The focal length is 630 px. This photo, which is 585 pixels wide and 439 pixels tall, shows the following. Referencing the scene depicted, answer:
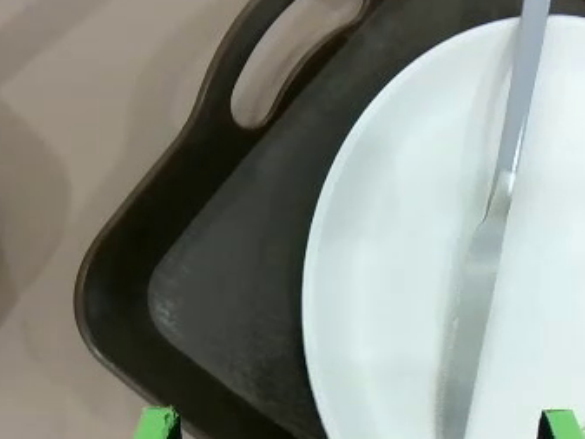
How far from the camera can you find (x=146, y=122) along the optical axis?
0.26 meters

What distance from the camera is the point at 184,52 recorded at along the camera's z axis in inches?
10.50

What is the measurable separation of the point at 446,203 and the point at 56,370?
17.6 centimetres

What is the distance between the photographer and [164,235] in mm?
252

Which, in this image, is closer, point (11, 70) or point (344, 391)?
point (344, 391)

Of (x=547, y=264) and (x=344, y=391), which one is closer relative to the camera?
(x=344, y=391)

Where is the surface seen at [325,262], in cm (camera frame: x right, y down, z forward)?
(1.2, 1.6, 23.6)

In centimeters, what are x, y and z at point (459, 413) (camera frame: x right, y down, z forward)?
(6.8, 8.0, 24.6)

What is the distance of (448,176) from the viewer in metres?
0.26

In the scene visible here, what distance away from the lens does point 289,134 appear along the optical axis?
26.3 cm

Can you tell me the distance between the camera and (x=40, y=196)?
0.25 metres

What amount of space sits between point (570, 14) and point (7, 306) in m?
0.29

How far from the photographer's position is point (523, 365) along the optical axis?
250 millimetres

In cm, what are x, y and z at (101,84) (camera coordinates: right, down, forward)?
(-8.4, -5.8, 26.2)

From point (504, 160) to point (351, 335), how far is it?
0.10 metres

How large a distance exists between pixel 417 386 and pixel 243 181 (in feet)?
0.36

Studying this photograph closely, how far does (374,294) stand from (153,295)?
0.09 m

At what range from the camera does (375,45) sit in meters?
0.27

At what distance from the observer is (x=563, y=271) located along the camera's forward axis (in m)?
0.26

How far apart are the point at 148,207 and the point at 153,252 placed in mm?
18
